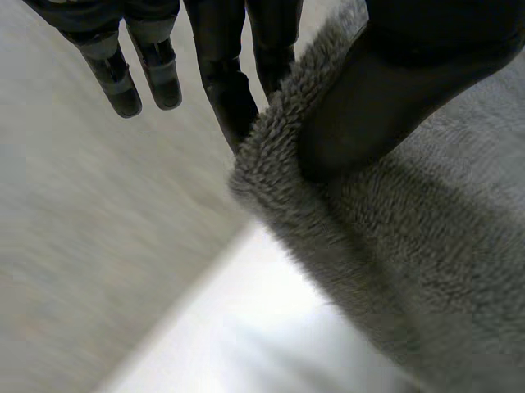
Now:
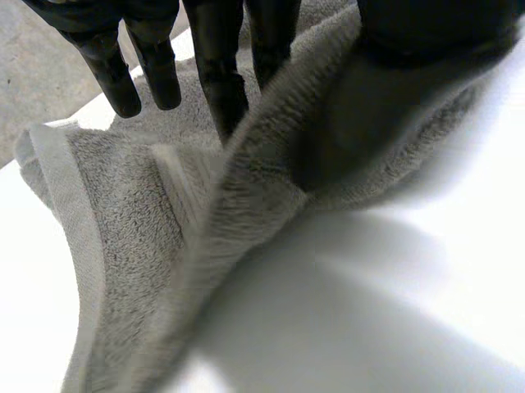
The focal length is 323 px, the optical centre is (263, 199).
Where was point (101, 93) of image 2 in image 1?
[204, 291]
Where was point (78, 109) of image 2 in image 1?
[183, 313]
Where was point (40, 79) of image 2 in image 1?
[148, 292]
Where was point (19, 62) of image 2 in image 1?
[131, 281]
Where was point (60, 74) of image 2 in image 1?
[166, 282]
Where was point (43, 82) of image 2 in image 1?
[151, 294]
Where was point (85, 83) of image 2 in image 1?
[189, 285]
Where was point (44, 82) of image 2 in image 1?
[152, 293]
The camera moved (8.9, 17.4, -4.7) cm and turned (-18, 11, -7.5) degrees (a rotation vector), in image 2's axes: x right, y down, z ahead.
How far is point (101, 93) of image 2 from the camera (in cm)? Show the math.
Match in image 1: (204, 291)
Lens distortion: small
With the camera's turn undone = (204, 291) rotated by (18, -11, 7.5) degrees = (134, 177)
Disparity in y = 177 - 93 = 84 px
Pixels from centre = 177 - 199 = -22 px
Depth = (focal length * move down - pixels from centre * move ahead) / disparity = (323 * 17.4 - (-22) * (-4.7)) / 84 = (5620.2 - 103.4) / 84 = 5516.8 / 84 = 65.7 cm
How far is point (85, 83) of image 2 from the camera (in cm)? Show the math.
Match in image 1: (189, 285)
Lens distortion: small
With the camera's turn undone = (189, 285) rotated by (18, -11, 7.5) degrees = (118, 169)
Disparity in y = 169 - 83 = 86 px
Pixels from centre = 169 - 199 = -30 px
Depth = (focal length * move down - pixels from centre * move ahead) / disparity = (323 * 17.4 - (-30) * (-4.7)) / 86 = (5620.2 - 141) / 86 = 5479.2 / 86 = 63.7 cm
